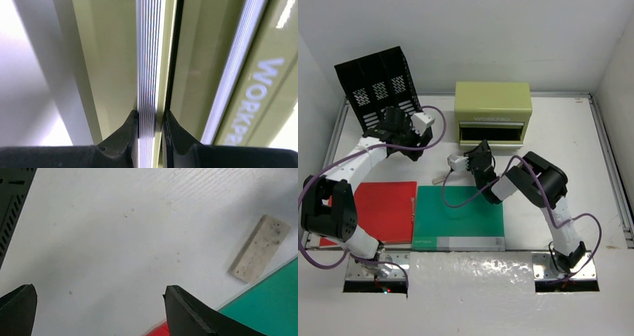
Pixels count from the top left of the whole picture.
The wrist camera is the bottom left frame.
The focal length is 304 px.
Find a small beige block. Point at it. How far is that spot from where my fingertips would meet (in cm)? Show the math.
Where the fingertips would meet: at (99, 292), depth ≈ 14.9 cm
Small beige block: at (258, 248), depth ≈ 23.9 cm
Forward = object depth - fingertip depth = 23.9 - 14.9 = 9.0 cm
Right of the fingertips ≈ 12.3 cm
Down from the fingertips ≈ -2.5 cm
Distance = sqrt(forward^2 + right^2 + down^2) = sqrt(9.0^2 + 12.3^2 + (-2.5)^2) = 15.4 cm
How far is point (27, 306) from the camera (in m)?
0.140
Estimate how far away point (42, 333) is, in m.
0.292
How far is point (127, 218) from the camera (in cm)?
25.6
